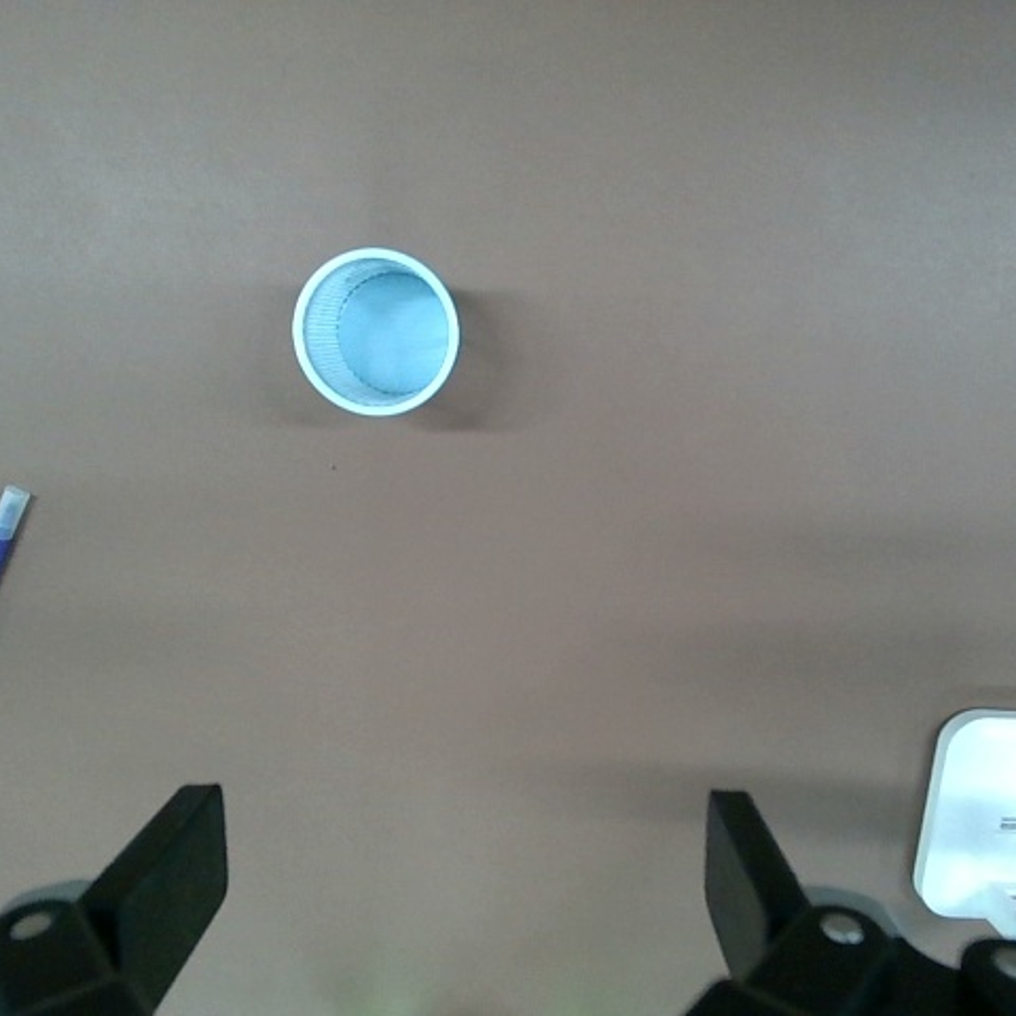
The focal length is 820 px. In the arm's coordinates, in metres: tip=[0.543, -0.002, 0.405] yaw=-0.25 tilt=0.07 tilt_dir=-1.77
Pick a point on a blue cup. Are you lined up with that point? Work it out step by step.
Blue cup: pixel (373, 331)
Going straight down, the gripper lands at: (505, 487)
Gap right in the image ≈ -0.084 m
Gap up in the image ≈ 0.107 m
Image right, in the arm's axes = (cos(yaw), sin(yaw)) = (cos(-0.25), sin(-0.25)) = (0.969, -0.247)
Image up, in the arm's axes = (-sin(yaw), cos(yaw)) = (0.247, 0.969)
Move = gap right * image right + gap up * image up = -0.084 * (0.969, -0.247) + 0.107 * (0.247, 0.969) = (-0.055, 0.124) m
Goal = tip + move = (0.543, -0.002) + (-0.055, 0.124) = (0.488, 0.122) m
Length of the move = sqrt((-0.055)^2 + 0.124^2) = 0.136 m
Lined up (within 0.02 m)? 0.136 >= 0.02, so no
